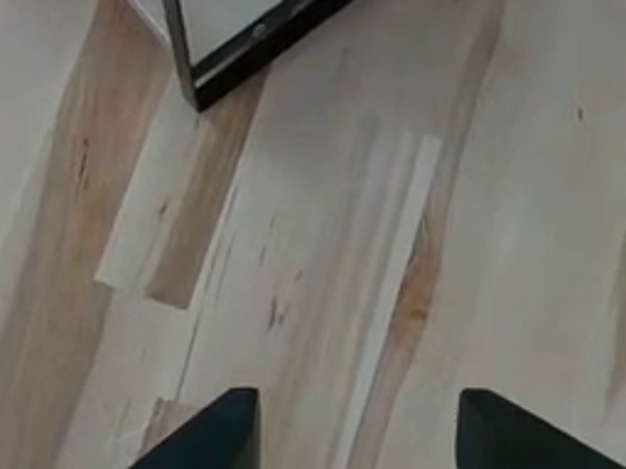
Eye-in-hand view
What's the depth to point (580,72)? 392 mm
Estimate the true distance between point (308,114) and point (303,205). 44 mm
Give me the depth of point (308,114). 378 mm
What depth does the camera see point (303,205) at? 368 mm
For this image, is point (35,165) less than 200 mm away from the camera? no
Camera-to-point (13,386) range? 341 mm
